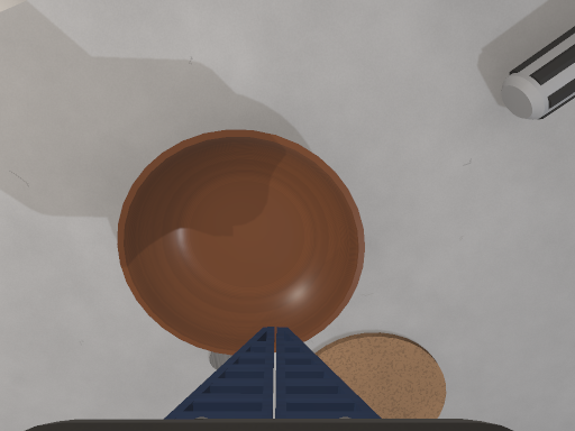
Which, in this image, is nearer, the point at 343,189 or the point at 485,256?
the point at 343,189

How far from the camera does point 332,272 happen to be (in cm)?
17.4

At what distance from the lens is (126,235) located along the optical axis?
0.154 metres

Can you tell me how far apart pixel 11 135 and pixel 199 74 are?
0.330ft

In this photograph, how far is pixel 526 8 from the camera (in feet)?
0.497

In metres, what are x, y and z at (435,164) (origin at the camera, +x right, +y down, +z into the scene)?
(0.079, -0.027, 0.173)

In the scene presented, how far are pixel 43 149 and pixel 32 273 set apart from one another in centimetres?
7.4

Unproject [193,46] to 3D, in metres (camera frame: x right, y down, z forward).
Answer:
(-0.044, -0.080, 0.154)

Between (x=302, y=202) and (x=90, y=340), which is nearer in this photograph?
(x=302, y=202)

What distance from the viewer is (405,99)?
16.3 cm

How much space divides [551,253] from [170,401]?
0.258 meters

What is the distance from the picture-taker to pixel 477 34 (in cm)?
15.4

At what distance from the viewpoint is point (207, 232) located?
17.9 centimetres

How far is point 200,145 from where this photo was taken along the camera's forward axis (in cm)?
14.3

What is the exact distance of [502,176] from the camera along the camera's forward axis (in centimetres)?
17.6

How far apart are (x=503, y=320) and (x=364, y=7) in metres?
0.199

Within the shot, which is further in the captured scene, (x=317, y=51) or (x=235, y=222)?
(x=235, y=222)
